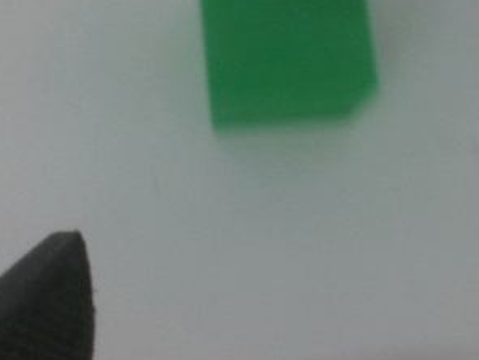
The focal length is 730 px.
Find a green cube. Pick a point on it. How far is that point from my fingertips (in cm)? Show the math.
Where the fingertips would meet: pixel (316, 271), depth ≈ 11.9 cm
Green cube: pixel (287, 34), depth ≈ 21.5 cm
Ahead = object depth - fingertip depth = 21.5 - 11.9 = 9.6 cm
Right of the fingertips ≈ -0.5 cm
Down from the fingertips ≈ -4.7 cm
Distance = sqrt(ahead^2 + right^2 + down^2) = sqrt(9.6^2 + (-0.5)^2 + (-4.7)^2) = 10.7 cm
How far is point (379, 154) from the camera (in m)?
0.259
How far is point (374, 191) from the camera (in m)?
0.256
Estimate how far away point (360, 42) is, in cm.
21.6
